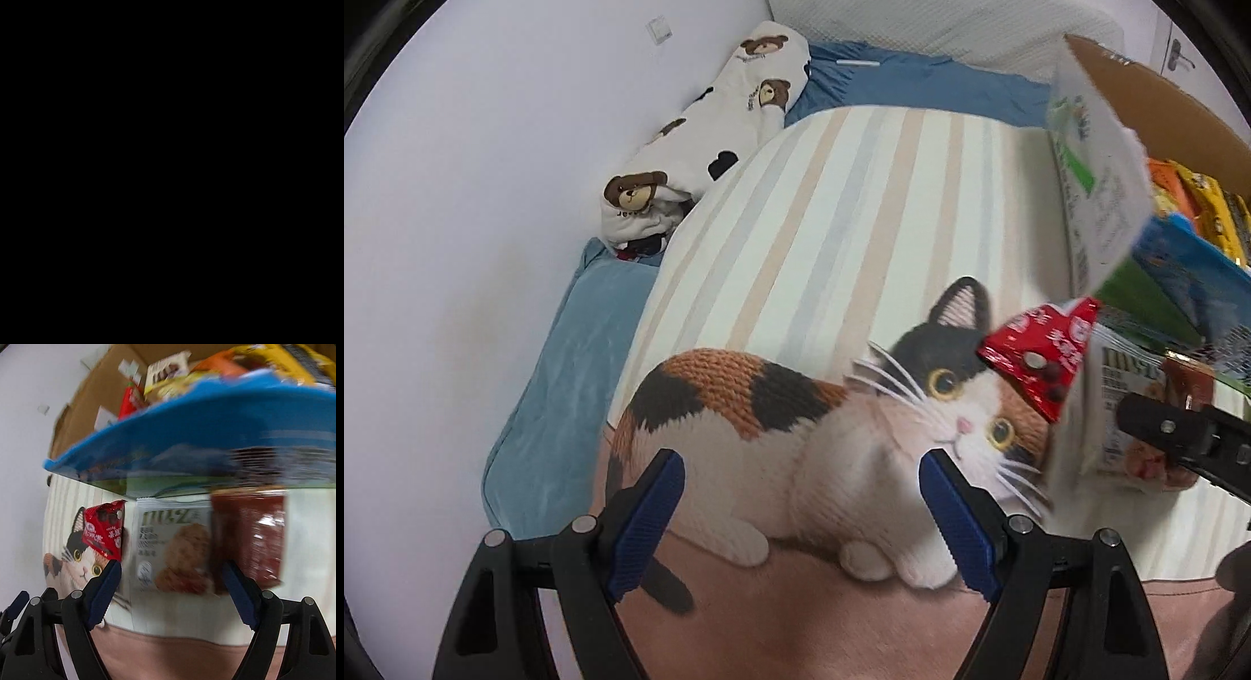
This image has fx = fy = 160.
Measured from the camera, the spot at 118,390 is 179 millimetres away.
From where the picture was taken, the spot at 108,582 is about 86 millimetres away.
The distance of the spot at 275,605 from the spot at 118,390 is about 288 millimetres.
Looking at the spot at 79,605 and the spot at 124,385, what sits nearer the lens is the spot at 79,605.
Along the camera's viewing axis, the spot at 120,388 is 181 millimetres out.
Between the spot at 275,605 and the spot at 238,602, the more distant from the lens is the spot at 238,602.
